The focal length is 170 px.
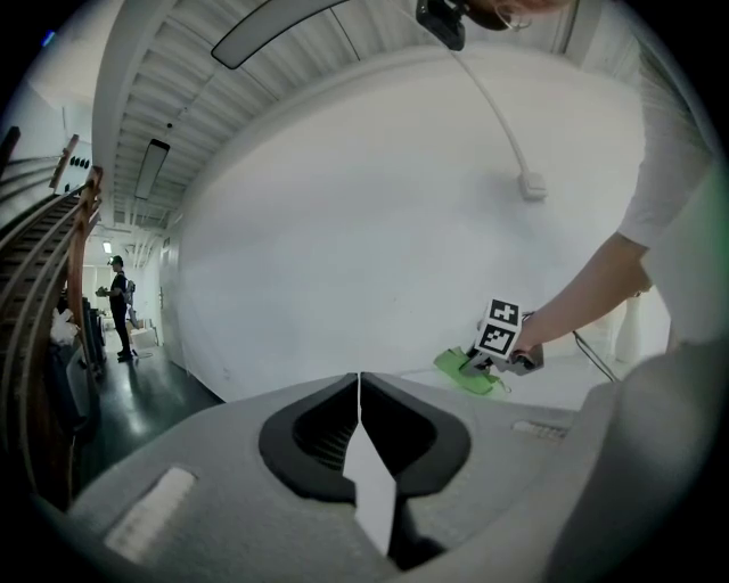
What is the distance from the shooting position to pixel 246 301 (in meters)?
0.90

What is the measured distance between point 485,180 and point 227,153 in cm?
202.3

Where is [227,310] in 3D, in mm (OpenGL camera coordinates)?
(-900, -141, -991)

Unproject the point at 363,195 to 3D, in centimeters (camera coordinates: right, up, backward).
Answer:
(1.2, 36.8, -62.5)

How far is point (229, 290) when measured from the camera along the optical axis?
0.97 metres

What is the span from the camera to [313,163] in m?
0.72

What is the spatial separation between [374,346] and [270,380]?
26.53 inches

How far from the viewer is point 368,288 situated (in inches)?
24.45

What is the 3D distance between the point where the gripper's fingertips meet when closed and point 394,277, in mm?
497

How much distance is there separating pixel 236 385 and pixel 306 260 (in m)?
1.10

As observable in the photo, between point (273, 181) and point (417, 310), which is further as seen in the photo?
point (273, 181)

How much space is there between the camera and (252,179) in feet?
2.98

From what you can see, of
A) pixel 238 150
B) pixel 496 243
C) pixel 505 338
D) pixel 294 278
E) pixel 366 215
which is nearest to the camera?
pixel 505 338

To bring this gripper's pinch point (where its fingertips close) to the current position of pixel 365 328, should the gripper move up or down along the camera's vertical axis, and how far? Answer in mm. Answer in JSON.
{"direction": "down", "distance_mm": 91}

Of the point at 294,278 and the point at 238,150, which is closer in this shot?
the point at 294,278

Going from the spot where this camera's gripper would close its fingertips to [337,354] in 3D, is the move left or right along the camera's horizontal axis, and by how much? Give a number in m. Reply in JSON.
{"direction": "left", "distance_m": 0.102}

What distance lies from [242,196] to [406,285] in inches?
46.77

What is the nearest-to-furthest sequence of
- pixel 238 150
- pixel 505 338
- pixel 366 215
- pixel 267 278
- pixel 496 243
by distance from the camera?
1. pixel 505 338
2. pixel 496 243
3. pixel 366 215
4. pixel 267 278
5. pixel 238 150

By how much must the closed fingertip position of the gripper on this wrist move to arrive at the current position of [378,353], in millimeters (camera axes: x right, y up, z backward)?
(57, -182, -497)

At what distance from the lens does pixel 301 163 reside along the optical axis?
749mm

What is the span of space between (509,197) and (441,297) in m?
0.42

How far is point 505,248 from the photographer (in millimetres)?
446

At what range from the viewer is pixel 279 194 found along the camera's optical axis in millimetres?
799

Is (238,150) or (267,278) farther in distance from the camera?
(238,150)

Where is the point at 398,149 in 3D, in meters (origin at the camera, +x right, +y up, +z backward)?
(0.148, 0.556, -0.567)

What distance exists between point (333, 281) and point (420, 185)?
1.609 feet

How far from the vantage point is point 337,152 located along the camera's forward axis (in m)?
0.67
